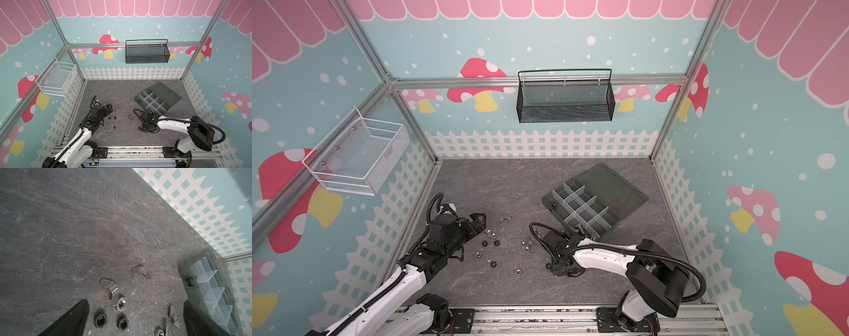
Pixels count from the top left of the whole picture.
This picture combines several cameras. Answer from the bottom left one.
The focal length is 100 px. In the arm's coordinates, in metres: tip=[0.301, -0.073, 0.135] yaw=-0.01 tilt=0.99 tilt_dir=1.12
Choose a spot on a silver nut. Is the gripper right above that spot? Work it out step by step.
Silver nut: pixel (122, 304)
Spot straight below the gripper: (99, 299)
Offset right in the picture ~ 0.051 m
Offset up in the picture ~ -0.009 m
Picture right, in the arm's axes = (cos(yaw), sin(yaw)) = (cos(-0.01), sin(-0.01)) = (1.000, -0.010)
Picture up, in the arm's axes = (-sin(yaw), cos(yaw)) = (0.010, 1.000)
Move = offset right * picture right + offset up * picture up = 0.051 * (1.000, -0.010) + (-0.009) * (0.010, 1.000) = (0.051, -0.010) m
Goal = tip + move = (0.301, -0.073) + (0.051, -0.010) = (0.352, -0.083) m
Distance to move = sqrt(0.051**2 + (-0.010)**2) = 0.052 m
Lined up (within 0.02 m)? 0.052 >= 0.02, so no
